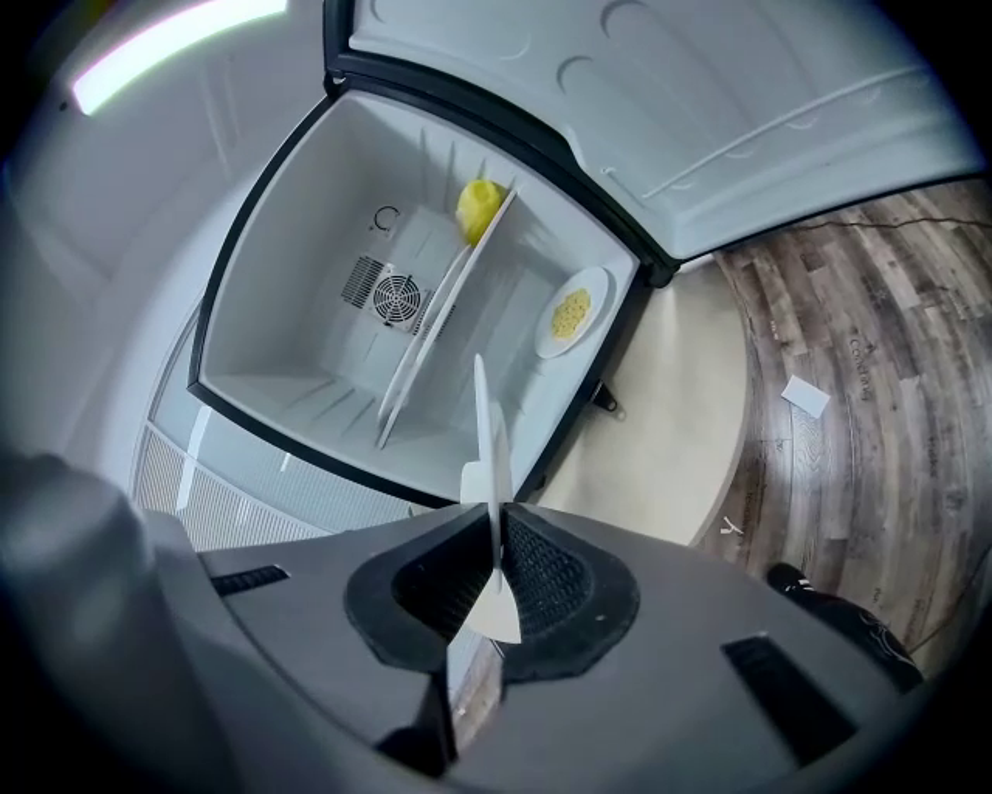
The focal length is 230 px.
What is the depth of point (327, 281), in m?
0.34
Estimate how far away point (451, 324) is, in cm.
42.3
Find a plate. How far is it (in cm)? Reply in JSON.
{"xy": [594, 279], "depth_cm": 29.6}
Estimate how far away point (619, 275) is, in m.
0.27
